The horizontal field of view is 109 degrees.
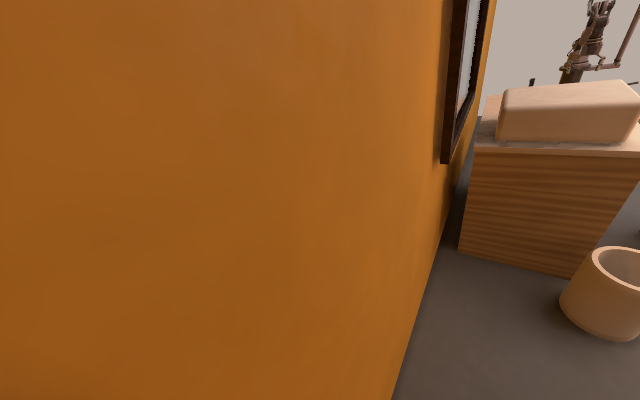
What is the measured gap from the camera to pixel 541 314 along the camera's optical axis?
1265 millimetres

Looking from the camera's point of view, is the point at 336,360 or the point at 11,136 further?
the point at 336,360

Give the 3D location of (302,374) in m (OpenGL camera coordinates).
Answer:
(-0.027, -0.269, -0.352)

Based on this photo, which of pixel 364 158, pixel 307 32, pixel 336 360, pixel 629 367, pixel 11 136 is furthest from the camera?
pixel 629 367

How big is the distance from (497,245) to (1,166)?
192.7cm

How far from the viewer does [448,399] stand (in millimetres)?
1073

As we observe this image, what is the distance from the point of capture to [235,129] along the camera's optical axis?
7.47 inches

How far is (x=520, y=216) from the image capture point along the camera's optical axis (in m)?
1.31

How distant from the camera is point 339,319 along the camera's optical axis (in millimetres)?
434

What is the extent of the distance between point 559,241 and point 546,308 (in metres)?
0.38

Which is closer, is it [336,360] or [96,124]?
[96,124]

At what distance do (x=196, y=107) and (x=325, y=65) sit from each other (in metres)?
0.17

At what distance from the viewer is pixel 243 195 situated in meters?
0.21

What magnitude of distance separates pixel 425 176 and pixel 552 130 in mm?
716

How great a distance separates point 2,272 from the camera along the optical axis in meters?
0.10

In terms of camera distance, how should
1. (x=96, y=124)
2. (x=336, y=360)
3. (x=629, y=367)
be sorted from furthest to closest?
1. (x=629, y=367)
2. (x=336, y=360)
3. (x=96, y=124)

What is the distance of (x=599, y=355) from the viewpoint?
1082 millimetres

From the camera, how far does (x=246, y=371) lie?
0.25 metres

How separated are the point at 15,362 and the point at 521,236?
1.86m

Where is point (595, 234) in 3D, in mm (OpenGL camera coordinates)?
(1404, -176, -1163)

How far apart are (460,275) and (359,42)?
1.68 m

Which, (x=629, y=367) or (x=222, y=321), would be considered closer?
(x=222, y=321)

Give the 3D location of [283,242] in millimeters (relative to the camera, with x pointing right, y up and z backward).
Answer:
(-42, -49, -263)
